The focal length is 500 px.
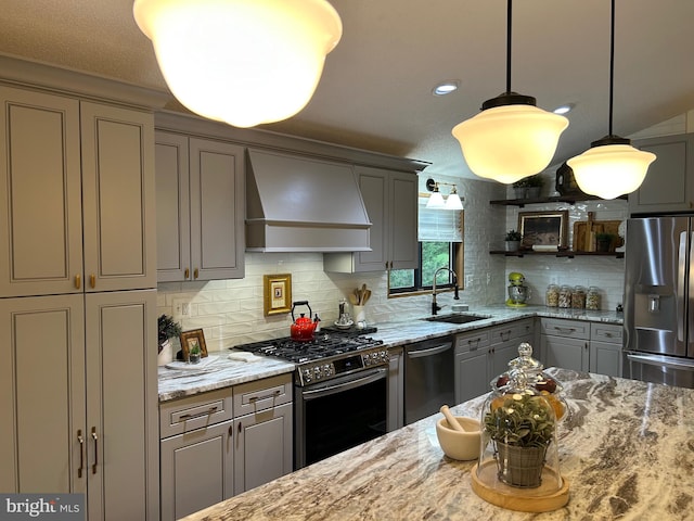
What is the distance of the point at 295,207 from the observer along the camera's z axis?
3.22m

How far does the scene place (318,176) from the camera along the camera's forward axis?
3.44 metres

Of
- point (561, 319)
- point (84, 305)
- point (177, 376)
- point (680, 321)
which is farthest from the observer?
point (561, 319)

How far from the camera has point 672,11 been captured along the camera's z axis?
2711mm

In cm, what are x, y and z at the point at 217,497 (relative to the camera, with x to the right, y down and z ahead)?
(-67, 123, 259)

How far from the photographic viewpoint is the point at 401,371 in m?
3.66

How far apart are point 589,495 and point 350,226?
2425mm

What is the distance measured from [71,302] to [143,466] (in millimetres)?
845

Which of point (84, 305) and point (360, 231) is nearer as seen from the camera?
point (84, 305)

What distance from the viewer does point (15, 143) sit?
196cm

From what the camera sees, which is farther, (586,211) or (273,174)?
(586,211)

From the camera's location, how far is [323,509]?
1.35 m

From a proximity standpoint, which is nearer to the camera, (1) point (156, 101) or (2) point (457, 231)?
(1) point (156, 101)

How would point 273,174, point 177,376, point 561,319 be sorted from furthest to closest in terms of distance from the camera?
point 561,319 → point 273,174 → point 177,376

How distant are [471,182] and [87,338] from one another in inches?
169

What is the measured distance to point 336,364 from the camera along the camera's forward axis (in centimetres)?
311

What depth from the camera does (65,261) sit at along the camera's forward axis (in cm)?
208

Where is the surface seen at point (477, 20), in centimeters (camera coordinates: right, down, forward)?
(66, -122, 252)

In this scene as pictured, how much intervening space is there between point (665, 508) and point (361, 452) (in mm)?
901

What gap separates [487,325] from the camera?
4445 mm

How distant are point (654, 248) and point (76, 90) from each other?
13.6 feet

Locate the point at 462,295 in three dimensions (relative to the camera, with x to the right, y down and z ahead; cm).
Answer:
(124, 38, 532)

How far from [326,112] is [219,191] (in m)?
0.90
